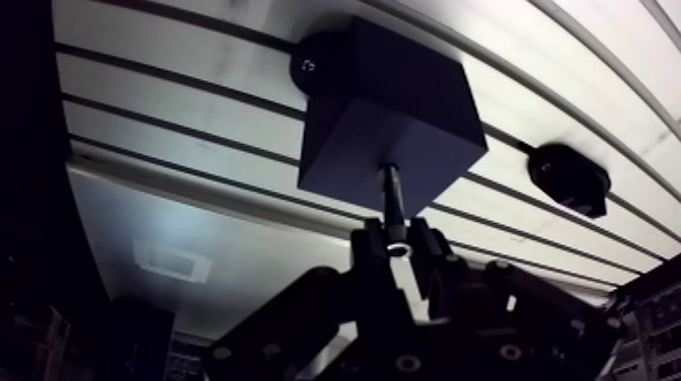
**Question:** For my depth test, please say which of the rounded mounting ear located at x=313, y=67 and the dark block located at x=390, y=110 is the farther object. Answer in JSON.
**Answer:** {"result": "rounded mounting ear"}

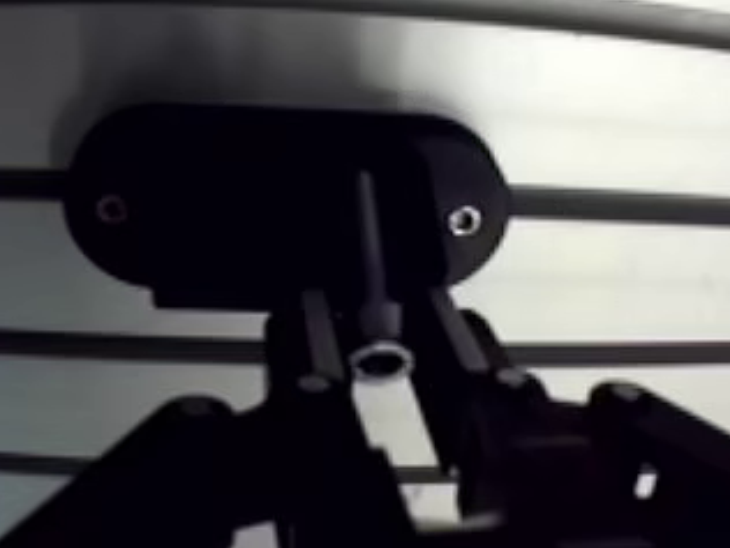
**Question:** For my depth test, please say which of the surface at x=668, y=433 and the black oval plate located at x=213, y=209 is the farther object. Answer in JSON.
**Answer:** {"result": "black oval plate located at x=213, y=209"}

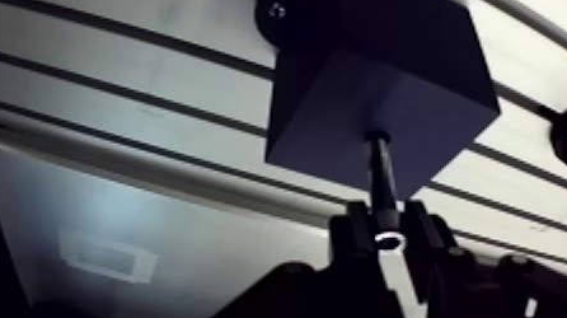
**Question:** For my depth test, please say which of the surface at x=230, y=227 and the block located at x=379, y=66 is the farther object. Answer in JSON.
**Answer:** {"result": "surface at x=230, y=227"}

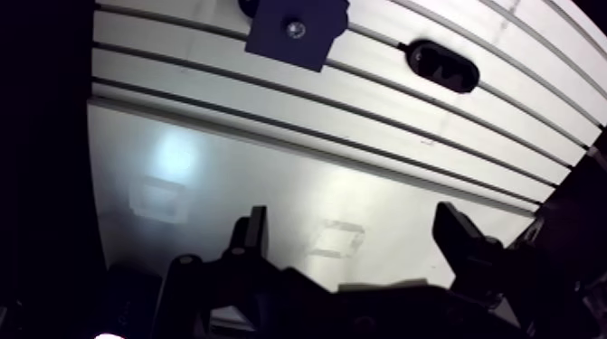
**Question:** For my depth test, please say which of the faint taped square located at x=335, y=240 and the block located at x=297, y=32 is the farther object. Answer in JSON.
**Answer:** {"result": "faint taped square"}

